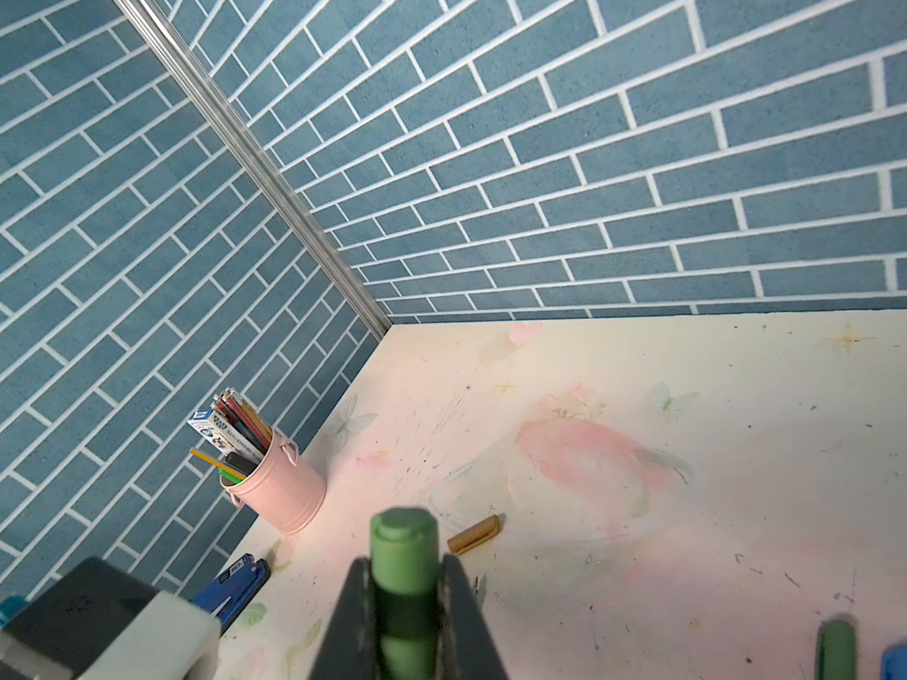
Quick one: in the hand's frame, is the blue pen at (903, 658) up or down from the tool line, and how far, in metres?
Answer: down 0.185
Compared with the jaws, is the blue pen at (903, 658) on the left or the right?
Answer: right
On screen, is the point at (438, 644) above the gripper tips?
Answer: no
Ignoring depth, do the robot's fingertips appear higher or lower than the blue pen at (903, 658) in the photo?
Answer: higher
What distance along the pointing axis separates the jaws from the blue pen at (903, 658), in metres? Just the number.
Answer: 0.087
